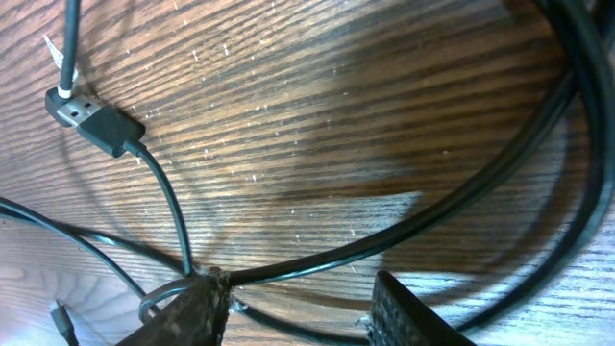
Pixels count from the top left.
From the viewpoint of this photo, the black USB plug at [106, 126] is 12.4 cm away.
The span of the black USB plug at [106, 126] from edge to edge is 1.5 cm.
